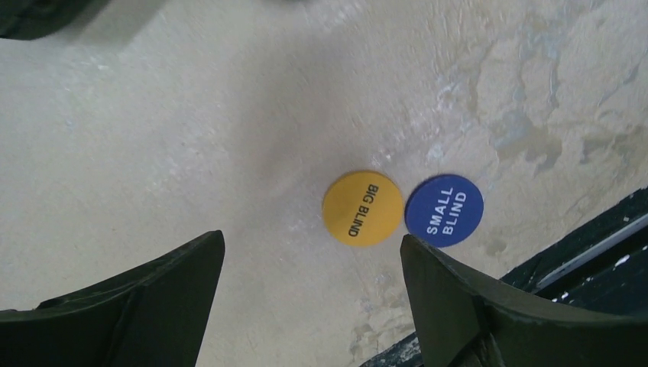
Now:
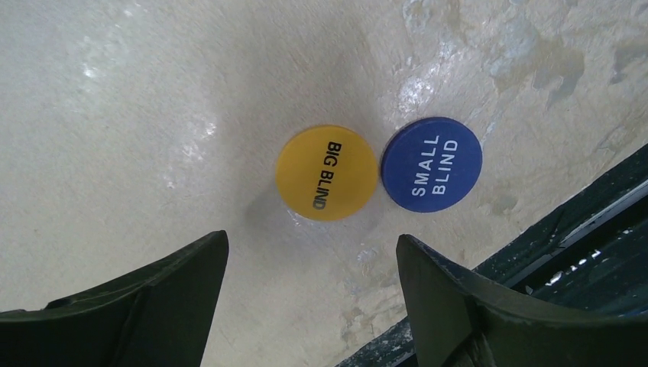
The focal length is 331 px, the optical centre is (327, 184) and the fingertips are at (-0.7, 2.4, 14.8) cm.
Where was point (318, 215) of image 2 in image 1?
[350, 241]
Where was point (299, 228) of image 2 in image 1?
[333, 251]
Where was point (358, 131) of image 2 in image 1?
[392, 179]
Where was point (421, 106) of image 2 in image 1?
[441, 165]
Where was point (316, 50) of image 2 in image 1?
[370, 115]
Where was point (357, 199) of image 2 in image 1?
[383, 231]
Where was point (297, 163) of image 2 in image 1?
[342, 198]
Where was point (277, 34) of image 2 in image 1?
[344, 101]
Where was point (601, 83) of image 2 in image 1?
[573, 163]
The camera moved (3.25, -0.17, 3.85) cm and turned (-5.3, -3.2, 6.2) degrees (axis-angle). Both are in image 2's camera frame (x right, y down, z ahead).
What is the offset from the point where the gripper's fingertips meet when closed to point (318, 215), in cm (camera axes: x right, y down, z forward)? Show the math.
Match in image 1: (350, 241)
Lens distortion: small
Corrected for the turn = (350, 241) rotated by (5.3, 3.2, -6.2) degrees = (373, 206)
Disparity in x = 373 - 318 = 55 px
Pixels from centre = 373 - 327 = 46 px
Depth = (focal length * move right - pixels from centre * move ahead) / disparity = (331 * 3.25 - 46 * 3.85) / 55 = (1075.75 - 177.1) / 55 = 898.65 / 55 = 16.3 cm
Right of the camera = (x - centre x) * depth / focal length = (318 - 327) * 16.3 / 331 = -0.4 cm
Down from the camera = (y - centre y) * depth / focal length = (215 - 184) * 16.3 / 331 = 1.5 cm
Offset = (right, down, depth) - fingertips = (-0.4, 1.5, 16.3) - (-0.7, 2.4, 14.8) = (0.3, -0.9, 1.5) cm
If I closed now, would that point be between the fingertips? no
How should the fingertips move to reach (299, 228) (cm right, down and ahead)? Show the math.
Match in image 1: (333, 251)
Lens distortion: small
Corrected for the turn = (333, 251) rotated by (5.3, 3.2, -6.2) degrees = (357, 218)
Disparity in x = 357 - 299 = 58 px
Pixels from centre = 357 - 327 = 30 px
Depth = (focal length * move right - pixels from centre * move ahead) / disparity = (331 * 3.25 - 30 * 3.85) / 58 = (1075.75 - 115.5) / 58 = 960.25 / 58 = 16.6 cm
Right of the camera = (x - centre x) * depth / focal length = (299 - 327) * 16.6 / 331 = -1.4 cm
Down from the camera = (y - centre y) * depth / focal length = (228 - 184) * 16.6 / 331 = 2.2 cm
Offset = (right, down, depth) - fingertips = (-1.4, 2.2, 16.6) - (-0.7, 2.4, 14.8) = (-0.7, -0.2, 1.8) cm
If I closed now, would that point be between the fingertips? maybe
